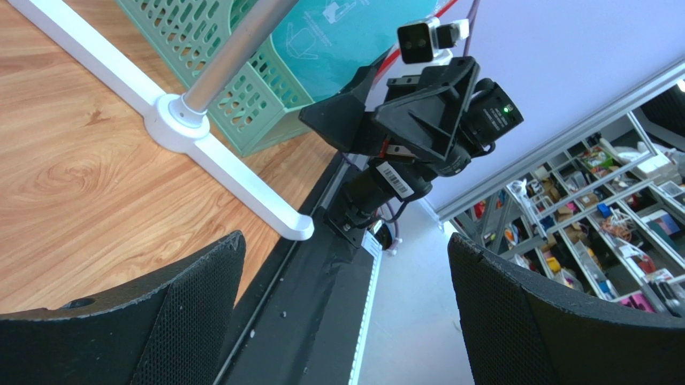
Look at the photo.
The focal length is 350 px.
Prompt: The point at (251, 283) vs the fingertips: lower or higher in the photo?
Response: lower

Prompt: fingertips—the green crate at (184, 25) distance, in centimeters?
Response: 37.3 centimeters

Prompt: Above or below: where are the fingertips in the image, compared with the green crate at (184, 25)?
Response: below

